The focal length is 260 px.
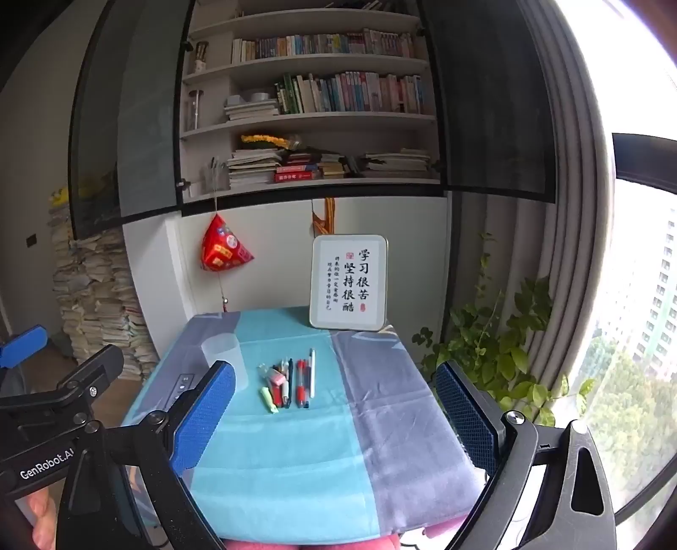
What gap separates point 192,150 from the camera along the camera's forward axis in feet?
2.708

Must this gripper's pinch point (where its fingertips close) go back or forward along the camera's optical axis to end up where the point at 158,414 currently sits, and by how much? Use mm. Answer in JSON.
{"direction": "back", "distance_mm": 62}

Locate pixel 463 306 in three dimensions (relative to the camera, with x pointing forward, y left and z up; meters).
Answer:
(1.020, -0.540, -0.073)

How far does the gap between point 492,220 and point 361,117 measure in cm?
60.7

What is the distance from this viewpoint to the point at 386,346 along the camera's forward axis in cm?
57.3

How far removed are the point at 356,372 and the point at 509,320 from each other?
0.468m

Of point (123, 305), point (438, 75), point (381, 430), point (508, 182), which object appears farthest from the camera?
point (123, 305)

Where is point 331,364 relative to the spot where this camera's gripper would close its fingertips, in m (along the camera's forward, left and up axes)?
(0.395, 0.010, -0.120)

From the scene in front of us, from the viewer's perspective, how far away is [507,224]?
681mm

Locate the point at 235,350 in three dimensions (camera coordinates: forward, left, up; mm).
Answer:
(424, 177, -107)

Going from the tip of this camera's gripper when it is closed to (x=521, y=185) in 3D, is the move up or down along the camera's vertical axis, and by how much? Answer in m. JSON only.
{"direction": "up", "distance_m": 0.318}

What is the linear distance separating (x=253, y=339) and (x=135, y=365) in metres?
1.045

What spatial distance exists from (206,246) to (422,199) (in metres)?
0.786

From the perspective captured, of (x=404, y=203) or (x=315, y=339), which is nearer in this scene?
(x=315, y=339)

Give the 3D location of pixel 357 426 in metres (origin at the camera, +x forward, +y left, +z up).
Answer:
(0.370, -0.033, -0.217)

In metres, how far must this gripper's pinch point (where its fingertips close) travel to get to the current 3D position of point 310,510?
0.260

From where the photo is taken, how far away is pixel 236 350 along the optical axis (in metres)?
0.429

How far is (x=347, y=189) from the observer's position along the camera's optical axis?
888 mm

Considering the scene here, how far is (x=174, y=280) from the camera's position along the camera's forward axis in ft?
2.831

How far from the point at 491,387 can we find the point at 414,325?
1.686ft

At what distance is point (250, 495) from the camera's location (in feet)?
0.820

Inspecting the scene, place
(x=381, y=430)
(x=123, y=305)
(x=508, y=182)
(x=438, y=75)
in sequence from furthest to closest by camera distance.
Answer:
(x=123, y=305), (x=438, y=75), (x=508, y=182), (x=381, y=430)

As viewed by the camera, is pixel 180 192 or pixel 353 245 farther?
pixel 180 192

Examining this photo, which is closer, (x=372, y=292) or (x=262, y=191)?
(x=372, y=292)

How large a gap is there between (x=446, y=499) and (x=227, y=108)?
1.206m

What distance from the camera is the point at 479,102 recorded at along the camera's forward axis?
1.956 feet

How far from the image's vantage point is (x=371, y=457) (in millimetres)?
311
